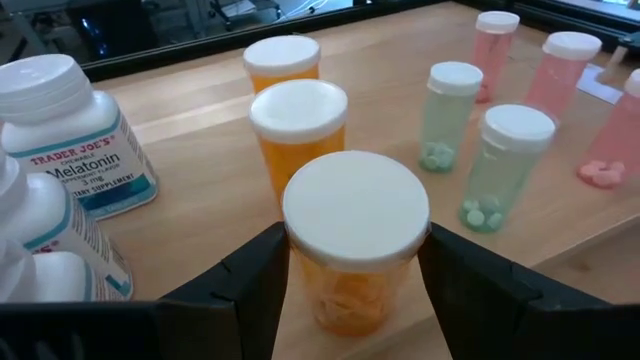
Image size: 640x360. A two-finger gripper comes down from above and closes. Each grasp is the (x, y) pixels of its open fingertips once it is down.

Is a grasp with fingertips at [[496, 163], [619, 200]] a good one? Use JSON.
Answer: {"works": false, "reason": "finger_hits_object"}

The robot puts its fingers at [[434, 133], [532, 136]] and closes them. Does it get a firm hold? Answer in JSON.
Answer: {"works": false, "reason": "misses"}

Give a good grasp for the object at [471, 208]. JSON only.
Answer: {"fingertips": [[444, 158], [555, 194]]}

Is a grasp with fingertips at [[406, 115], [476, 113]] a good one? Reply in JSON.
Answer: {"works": true}

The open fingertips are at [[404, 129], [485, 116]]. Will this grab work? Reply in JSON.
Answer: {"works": true}

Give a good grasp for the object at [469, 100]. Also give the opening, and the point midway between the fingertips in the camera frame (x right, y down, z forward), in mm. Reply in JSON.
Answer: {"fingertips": [[403, 115], [490, 129]], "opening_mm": 49, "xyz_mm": [70, -35, 186]}

